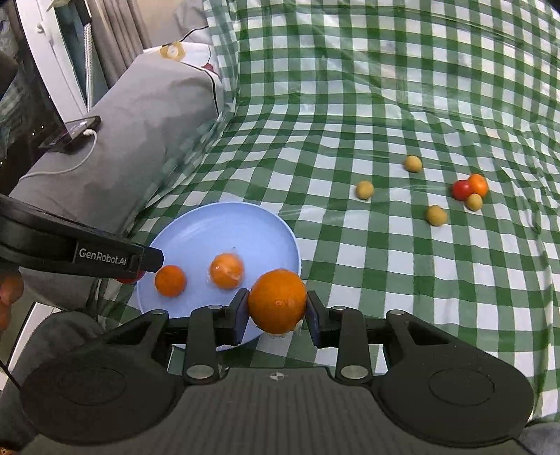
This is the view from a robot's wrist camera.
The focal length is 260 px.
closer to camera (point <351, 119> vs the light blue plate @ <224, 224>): The light blue plate @ <224, 224>
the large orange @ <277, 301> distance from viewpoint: 12cm
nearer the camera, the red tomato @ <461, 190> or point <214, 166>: The red tomato @ <461, 190>
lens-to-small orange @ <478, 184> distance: 31cm
